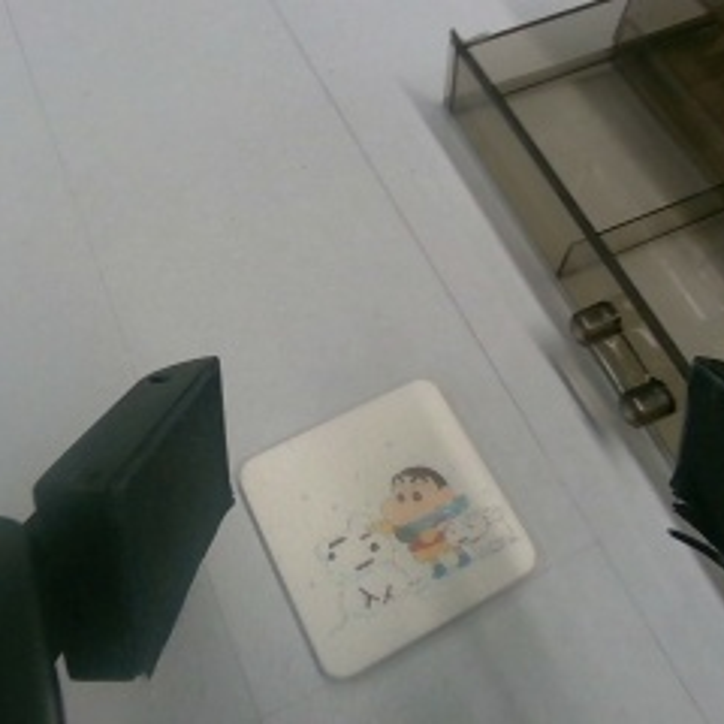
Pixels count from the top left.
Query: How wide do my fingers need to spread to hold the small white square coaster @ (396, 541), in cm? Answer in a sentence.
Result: The small white square coaster @ (396, 541) is approximately 5.7 cm in width.
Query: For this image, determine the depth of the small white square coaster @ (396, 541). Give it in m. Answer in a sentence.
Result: Looking through the camera, the small white square coaster @ (396, 541) is about 0.160 m away.
